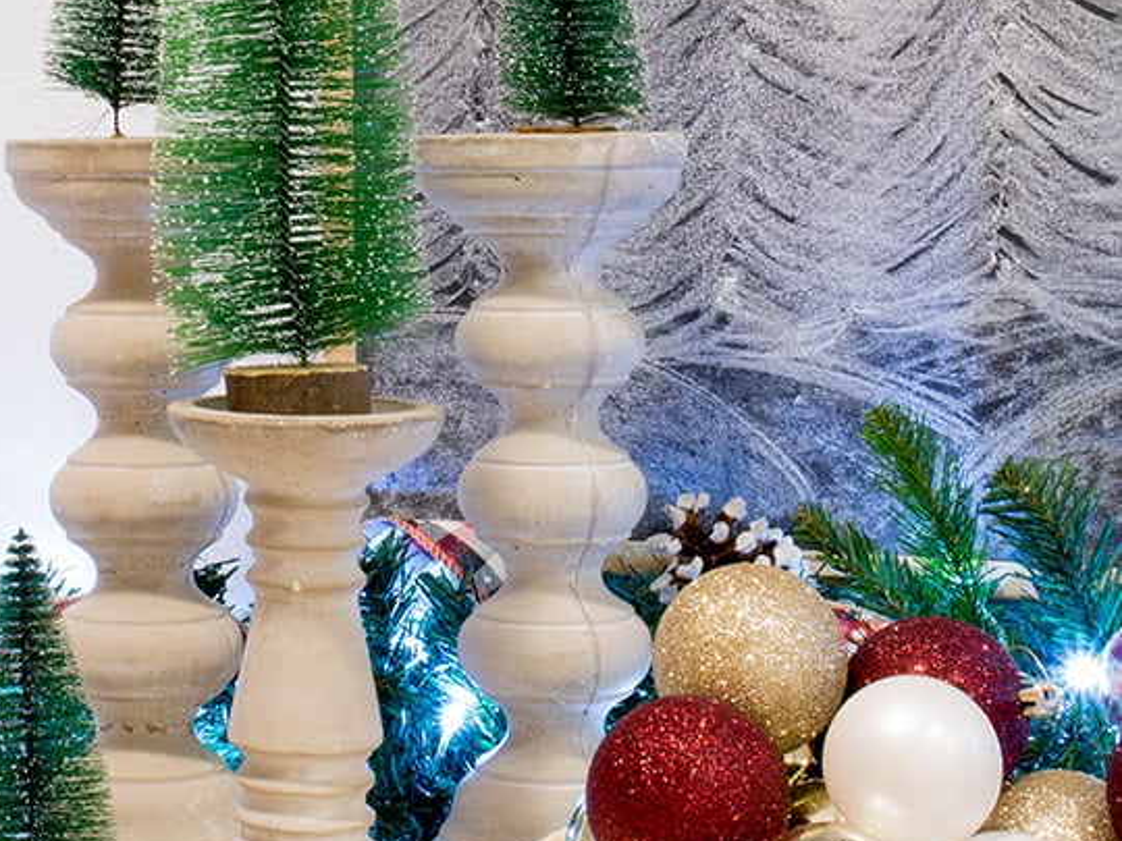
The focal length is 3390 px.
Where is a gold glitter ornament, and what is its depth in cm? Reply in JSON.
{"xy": [757, 650], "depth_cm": 107.1}
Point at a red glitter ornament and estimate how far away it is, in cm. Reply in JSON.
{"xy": [684, 796], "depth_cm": 100.5}
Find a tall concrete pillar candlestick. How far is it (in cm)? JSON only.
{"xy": [138, 528], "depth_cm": 116.1}
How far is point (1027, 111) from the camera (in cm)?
124.9
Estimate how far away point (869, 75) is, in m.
1.273
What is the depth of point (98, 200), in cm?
115.9
